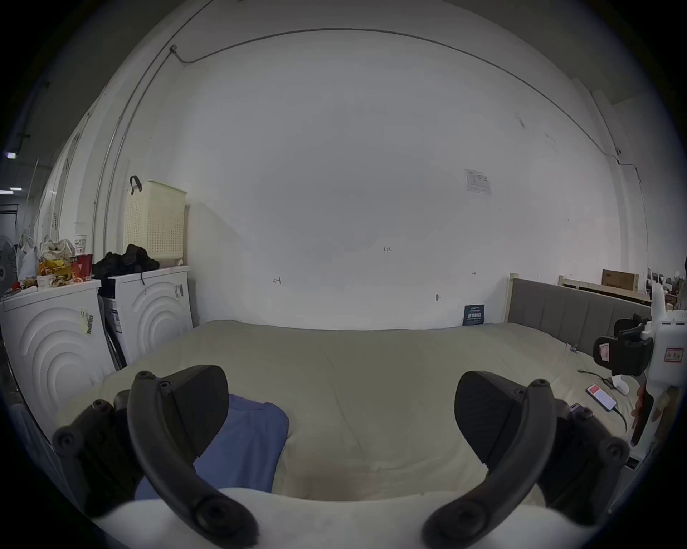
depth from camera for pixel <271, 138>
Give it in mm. 1065 mm
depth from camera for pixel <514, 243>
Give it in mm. 1134 mm
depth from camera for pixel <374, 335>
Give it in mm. 1038 mm
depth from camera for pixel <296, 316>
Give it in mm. 1172 mm
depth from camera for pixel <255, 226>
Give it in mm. 1122 mm
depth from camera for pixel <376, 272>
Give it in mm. 1150 mm
